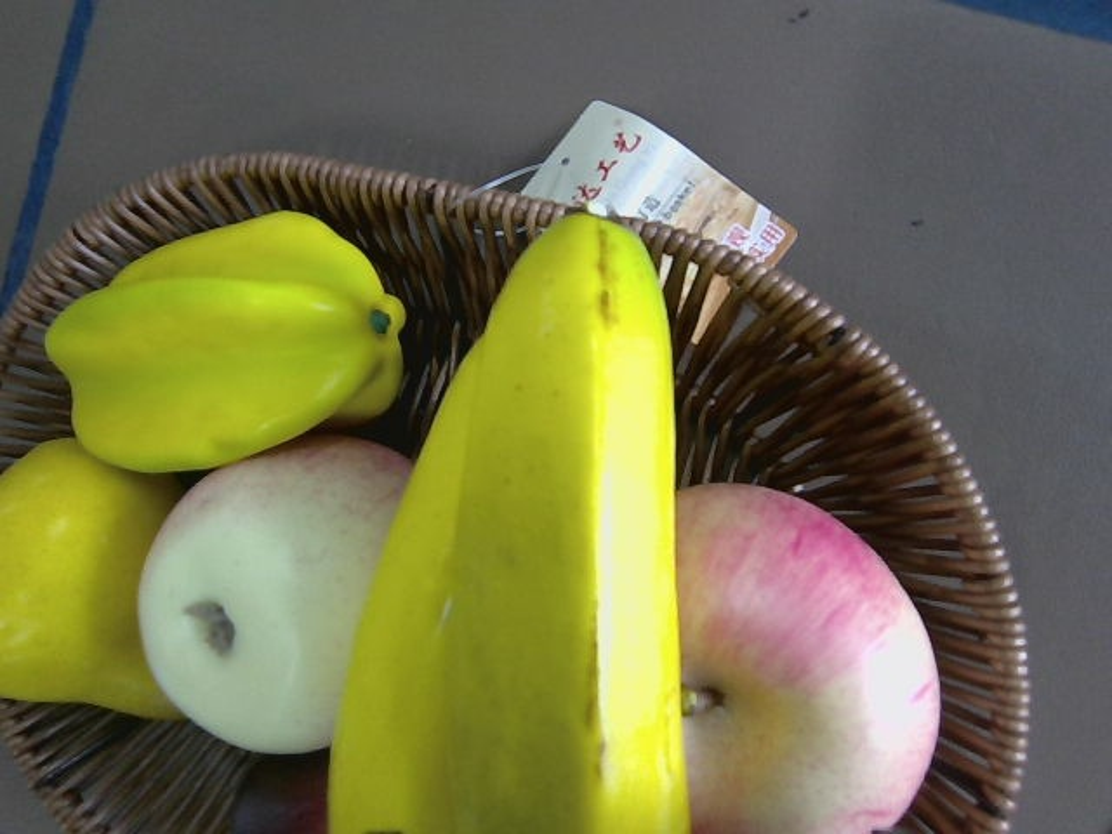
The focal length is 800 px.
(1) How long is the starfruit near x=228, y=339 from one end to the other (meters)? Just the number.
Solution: 0.091
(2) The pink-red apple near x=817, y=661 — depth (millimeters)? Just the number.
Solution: 150
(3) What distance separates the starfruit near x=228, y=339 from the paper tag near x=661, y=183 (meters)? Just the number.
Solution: 0.122
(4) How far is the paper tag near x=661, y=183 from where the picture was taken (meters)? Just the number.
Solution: 0.225
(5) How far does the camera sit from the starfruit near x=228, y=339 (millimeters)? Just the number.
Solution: 195
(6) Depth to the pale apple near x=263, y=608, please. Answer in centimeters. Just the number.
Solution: 18.6
